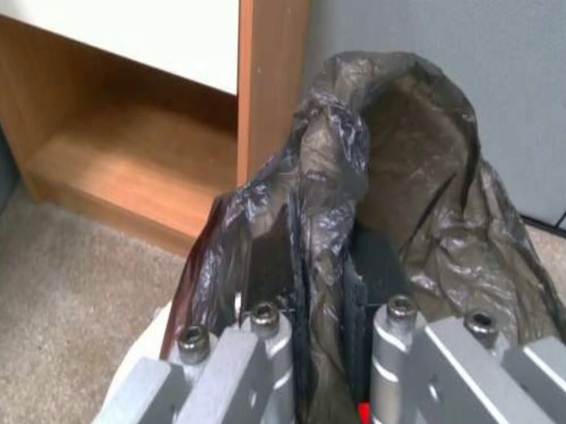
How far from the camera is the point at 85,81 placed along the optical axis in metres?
0.70

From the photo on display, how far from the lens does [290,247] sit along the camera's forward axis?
0.12 m

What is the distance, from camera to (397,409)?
97 mm

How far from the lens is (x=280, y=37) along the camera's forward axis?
0.46 meters

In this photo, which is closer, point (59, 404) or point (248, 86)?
point (248, 86)

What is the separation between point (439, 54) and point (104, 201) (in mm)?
593

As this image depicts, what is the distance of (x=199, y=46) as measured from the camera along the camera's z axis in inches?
14.12

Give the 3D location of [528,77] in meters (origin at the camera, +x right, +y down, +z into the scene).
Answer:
(0.405, -0.166, 0.609)

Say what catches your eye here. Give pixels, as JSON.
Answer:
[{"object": "trash bin", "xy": [409, 166]}]

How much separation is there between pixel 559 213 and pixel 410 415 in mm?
817

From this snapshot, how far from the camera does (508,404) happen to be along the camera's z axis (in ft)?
0.22

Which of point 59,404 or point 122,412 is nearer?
point 122,412

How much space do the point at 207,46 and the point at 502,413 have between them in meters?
0.34

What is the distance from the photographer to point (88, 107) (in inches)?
28.03

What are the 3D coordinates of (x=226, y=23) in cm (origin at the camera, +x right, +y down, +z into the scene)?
(-5.1, -12.8, 33.6)

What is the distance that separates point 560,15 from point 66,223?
82.7cm

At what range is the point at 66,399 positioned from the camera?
1.618 ft

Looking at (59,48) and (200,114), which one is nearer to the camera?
(59,48)
